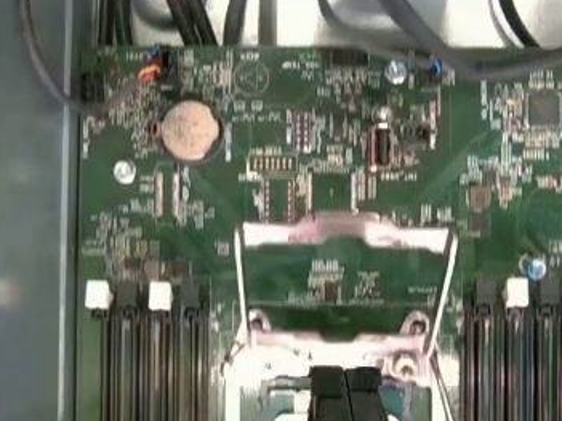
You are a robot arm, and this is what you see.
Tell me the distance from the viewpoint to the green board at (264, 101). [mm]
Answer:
It's roughly 220 mm from the lens.
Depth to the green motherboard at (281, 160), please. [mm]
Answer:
221 mm from the camera.
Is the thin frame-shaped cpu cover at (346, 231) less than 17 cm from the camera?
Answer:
no
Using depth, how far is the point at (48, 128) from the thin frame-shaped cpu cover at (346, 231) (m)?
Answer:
The distance is about 0.104 m.
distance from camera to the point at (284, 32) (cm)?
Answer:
I'd say 23.2 cm.
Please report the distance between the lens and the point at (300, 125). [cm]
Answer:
The depth is 22.0 cm.
